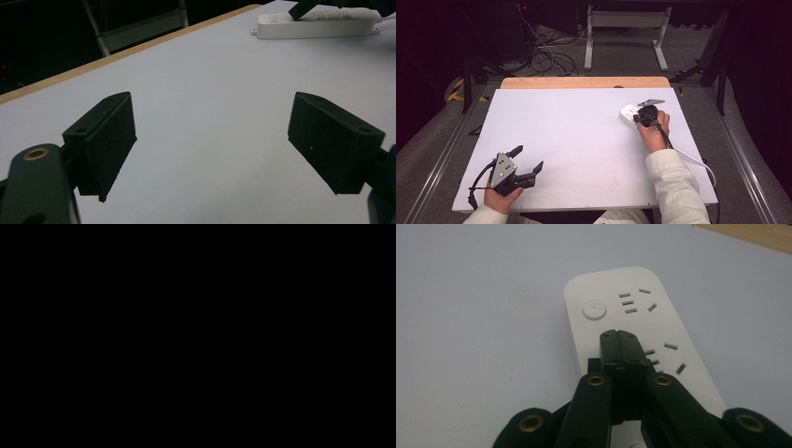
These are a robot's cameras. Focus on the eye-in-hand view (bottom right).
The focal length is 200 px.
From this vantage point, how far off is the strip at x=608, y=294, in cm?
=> approximately 13.1 cm
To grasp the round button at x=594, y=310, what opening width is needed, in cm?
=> approximately 1.4 cm
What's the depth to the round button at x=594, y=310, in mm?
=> approximately 123 mm
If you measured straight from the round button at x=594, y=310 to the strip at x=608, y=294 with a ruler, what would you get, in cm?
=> approximately 1.7 cm
